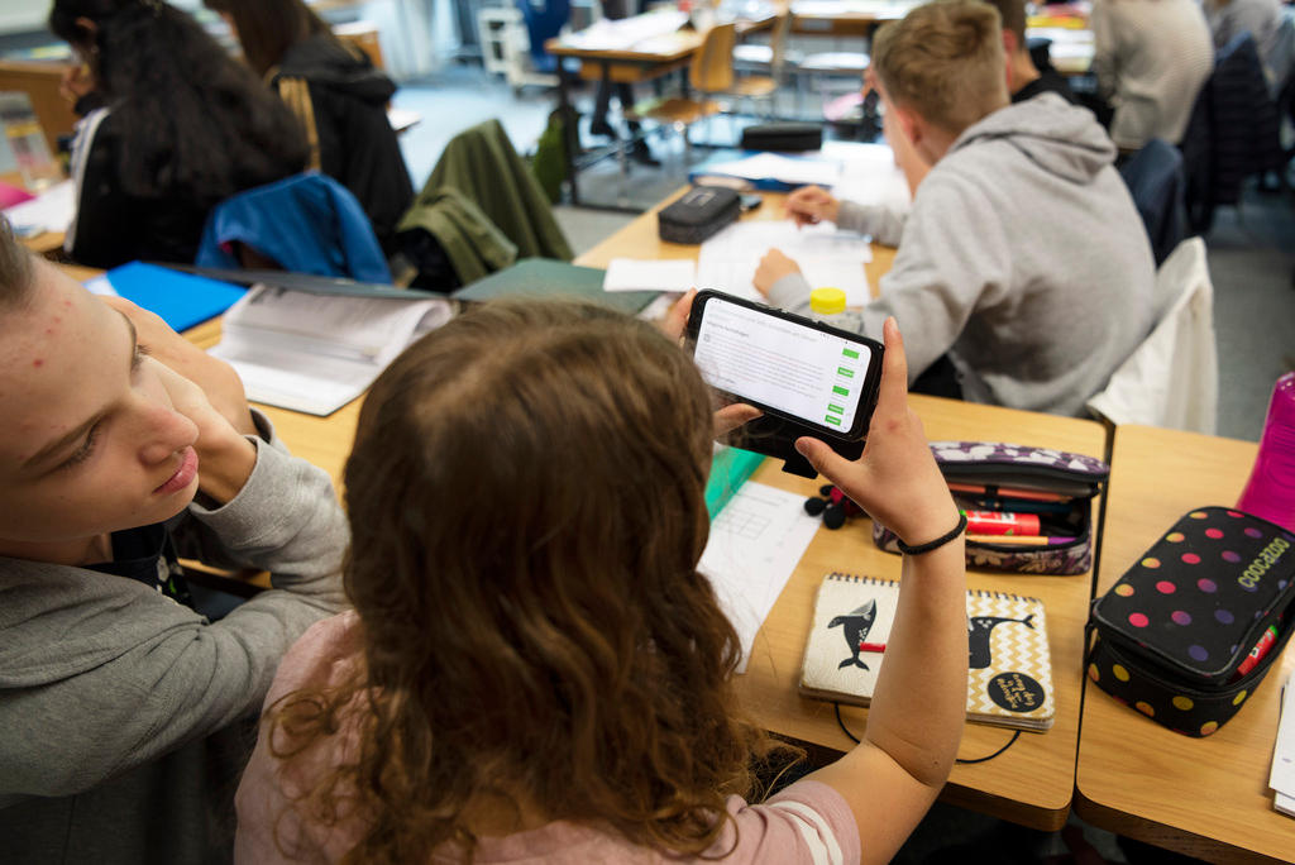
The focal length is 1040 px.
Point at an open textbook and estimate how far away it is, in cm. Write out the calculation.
Location: (320, 343)
Edge pixels: (216, 357), (447, 320)
Span in the image = √((447 − 216)² + (357 − 320)²) = 234 px
True span ≈ 29.4 cm
Distance from the camera = focal length × true span / span in the image = 1040 × 29.4 / 234 = 130.7 cm
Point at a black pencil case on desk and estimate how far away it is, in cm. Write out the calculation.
Location: (1026, 478)
Edge pixels: (873, 522), (1090, 515)
Span in the image = √((1090 − 873)² + (522 − 515)²) = 217 px
True span ≈ 19.8 cm
Distance from the camera = focal length × true span / span in the image = 1040 × 19.8 / 217 = 94.9 cm
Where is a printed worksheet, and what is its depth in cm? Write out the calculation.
Location: (755, 554)
Edge pixels: (737, 670), (773, 488)
Span in the image = √((773 − 737)² + (670 − 488)²) = 186 px
True span ≈ 17.6 cm
Distance from the camera = focal length × true span / span in the image = 1040 × 17.6 / 186 = 98.4 cm
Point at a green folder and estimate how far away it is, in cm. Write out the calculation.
Location: (552, 283)
Edge pixels: (455, 291), (655, 291)
Span in the image = 655 − 455 = 200 px
True span ≈ 26.4 cm
Distance from the camera = focal length × true span / span in the image = 1040 × 26.4 / 200 = 137.3 cm
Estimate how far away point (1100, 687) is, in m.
0.830
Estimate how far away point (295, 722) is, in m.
0.670
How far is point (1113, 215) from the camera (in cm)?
132.7
